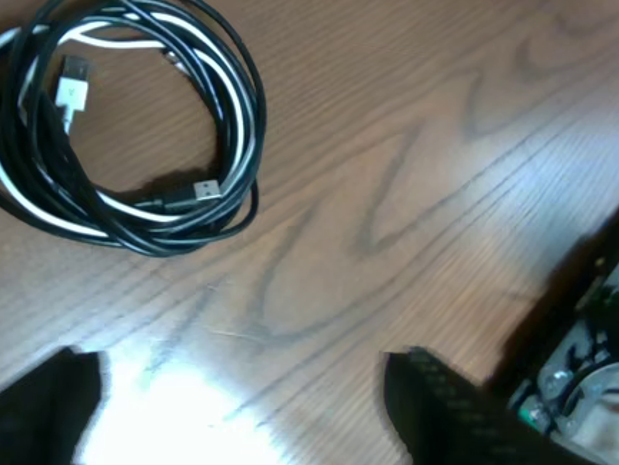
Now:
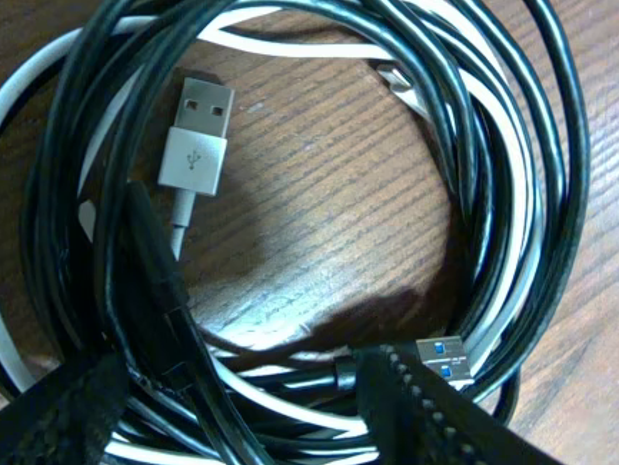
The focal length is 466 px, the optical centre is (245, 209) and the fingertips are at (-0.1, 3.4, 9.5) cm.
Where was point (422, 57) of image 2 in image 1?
[174, 43]
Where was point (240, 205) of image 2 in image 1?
[100, 119]
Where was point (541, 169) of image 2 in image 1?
[244, 94]
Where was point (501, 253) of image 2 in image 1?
[234, 140]
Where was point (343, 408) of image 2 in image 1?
[163, 212]
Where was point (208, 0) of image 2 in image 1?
[69, 19]
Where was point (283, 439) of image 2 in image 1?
[137, 226]
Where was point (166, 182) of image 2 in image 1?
[59, 101]
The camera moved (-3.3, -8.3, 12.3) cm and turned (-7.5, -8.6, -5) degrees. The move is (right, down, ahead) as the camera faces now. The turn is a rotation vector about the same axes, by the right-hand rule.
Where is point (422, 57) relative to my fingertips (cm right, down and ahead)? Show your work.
Match in image 1: (174, 43)
Lens distortion: small
Corrected for the turn = (174, 43) rotated by (7.5, 8.6, 5) degrees = (261, -30)
Disparity in x = 261 - 422 = -161 px
Pixels from centre = 261 - 245 = 16 px
Depth = (focal length · move right - pixels from centre · move ahead) / disparity = (466 · (-3.3) - 16 · 12.3) / (-161) = (-1537.8 - 196.8) / (-161) = -1734.6 / (-161) = 10.8 cm
Right of the camera = (x - centre x) · depth / focal length = (422 - 245) · 10.8 / 466 = 4.1 cm
Down from the camera = (y - centre y) · depth / focal length = (57 - 209) · 10.8 / 466 = -3.5 cm
Offset = (right, down, depth) - fingertips = (4.1, -3.5, 10.8) - (-0.1, 3.4, 9.5) = (4.2, -6.9, 1.3) cm
Between the fingers? no
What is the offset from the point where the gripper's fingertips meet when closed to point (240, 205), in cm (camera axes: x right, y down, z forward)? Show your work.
Match in image 1: (100, 119)
Lens distortion: small
Corrected for the turn = (100, 119) rotated by (7.5, 8.6, 5) degrees = (181, 48)
Disparity in y = 48 - 205 = -157 px
Pixels from centre = 48 - 209 = -161 px
Depth = (focal length · move down - pixels from centre · move ahead) / disparity = (466 · (-8.3) - (-161) · 12.3) / (-157) = (-3867.8 - (-1980.3)) / (-157) = -1887.5 / (-157) = 12.0 cm
Right of the camera = (x - centre x) · depth / focal length = (240 - 245) · 12.0 / 466 = -0.1 cm
Down from the camera = (y - centre y) · depth / focal length = (205 - 209) · 12.0 / 466 = -0.1 cm
Offset = (right, down, depth) - fingertips = (-0.1, -0.1, 12.0) - (-0.1, 3.4, 9.5) = (0.0, -3.5, 2.5) cm
Between the fingers? no
